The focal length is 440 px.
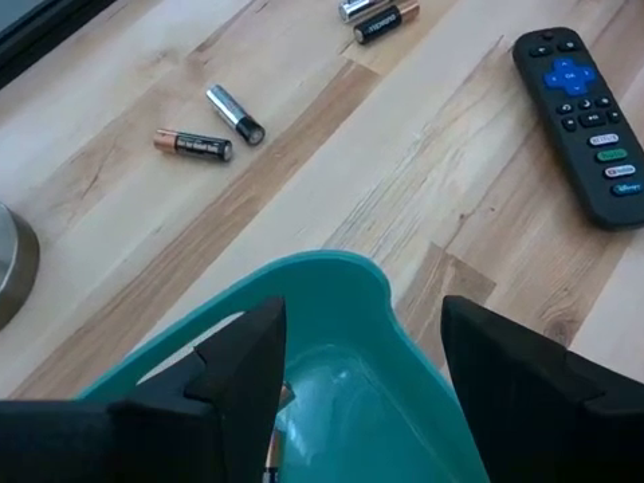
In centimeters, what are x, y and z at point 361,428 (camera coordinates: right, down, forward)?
(1.9, 8.8, 20.2)

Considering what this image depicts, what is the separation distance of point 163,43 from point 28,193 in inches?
5.66

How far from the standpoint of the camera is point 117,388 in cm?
14.3

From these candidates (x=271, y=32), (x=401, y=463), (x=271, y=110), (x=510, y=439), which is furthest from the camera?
(x=271, y=32)

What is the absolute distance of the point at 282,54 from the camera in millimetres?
309

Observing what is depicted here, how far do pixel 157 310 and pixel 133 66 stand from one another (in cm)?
18.9

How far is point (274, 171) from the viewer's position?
268mm

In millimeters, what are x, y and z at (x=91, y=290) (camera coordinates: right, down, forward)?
(-130, 28, 244)

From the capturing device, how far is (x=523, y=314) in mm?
220

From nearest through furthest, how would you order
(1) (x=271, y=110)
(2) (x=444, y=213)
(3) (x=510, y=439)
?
(3) (x=510, y=439) < (2) (x=444, y=213) < (1) (x=271, y=110)

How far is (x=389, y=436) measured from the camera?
19.9 cm

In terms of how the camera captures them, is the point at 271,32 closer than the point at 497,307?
No

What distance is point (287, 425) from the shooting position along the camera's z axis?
0.672ft

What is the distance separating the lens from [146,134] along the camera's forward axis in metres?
0.29

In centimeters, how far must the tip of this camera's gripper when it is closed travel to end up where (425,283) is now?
12.9

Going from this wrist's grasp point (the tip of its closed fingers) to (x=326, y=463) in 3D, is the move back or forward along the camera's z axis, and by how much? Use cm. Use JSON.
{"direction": "forward", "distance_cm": 8.7}

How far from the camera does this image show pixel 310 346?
21.2 cm

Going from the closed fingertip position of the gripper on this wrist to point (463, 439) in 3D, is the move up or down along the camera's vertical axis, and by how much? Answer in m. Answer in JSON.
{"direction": "down", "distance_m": 0.060}

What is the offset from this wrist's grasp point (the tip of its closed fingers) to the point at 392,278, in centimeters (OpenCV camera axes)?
(2.8, 0.0, 12.4)

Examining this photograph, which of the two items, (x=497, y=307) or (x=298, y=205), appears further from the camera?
(x=298, y=205)

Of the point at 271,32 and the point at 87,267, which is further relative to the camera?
the point at 271,32

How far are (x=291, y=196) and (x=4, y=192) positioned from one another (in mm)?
187

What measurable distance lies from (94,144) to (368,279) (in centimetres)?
22.6

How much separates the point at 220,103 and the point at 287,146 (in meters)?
0.05

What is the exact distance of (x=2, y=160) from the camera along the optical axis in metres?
0.29

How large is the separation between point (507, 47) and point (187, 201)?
0.24 m

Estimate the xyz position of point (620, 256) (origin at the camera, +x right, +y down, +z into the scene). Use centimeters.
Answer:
(15.8, 0.8, 22.8)
